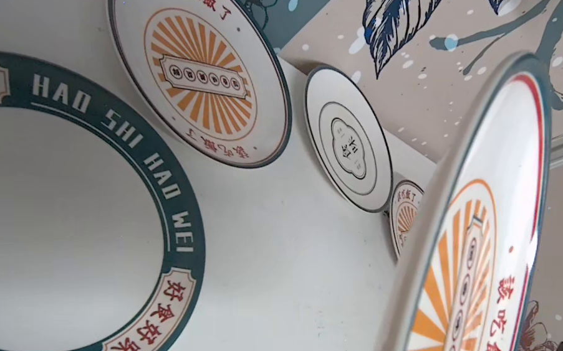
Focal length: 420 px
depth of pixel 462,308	14.8 centimeters
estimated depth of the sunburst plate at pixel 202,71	39.6 centimeters
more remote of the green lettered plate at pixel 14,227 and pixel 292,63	Pixel 292,63
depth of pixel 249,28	45.5 centimeters
